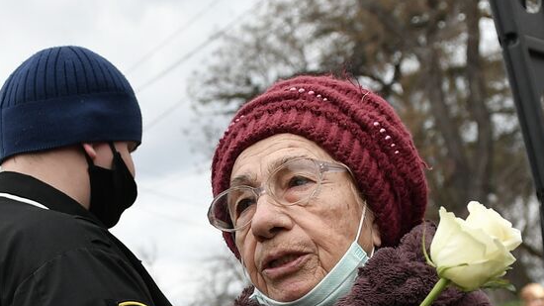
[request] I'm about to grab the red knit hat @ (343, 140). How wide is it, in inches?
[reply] The red knit hat @ (343, 140): about 8.4 inches.
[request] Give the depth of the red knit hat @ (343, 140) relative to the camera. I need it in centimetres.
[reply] I'd estimate 179.5 centimetres.
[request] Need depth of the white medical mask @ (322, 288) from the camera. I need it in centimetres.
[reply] Its depth is about 174.0 centimetres.
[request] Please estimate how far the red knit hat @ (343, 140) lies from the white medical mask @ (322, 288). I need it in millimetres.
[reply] My estimate is 162 millimetres.
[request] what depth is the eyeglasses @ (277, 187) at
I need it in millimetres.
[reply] I'd say 1808 millimetres.
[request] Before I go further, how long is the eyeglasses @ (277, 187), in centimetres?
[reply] Approximately 14.6 centimetres.
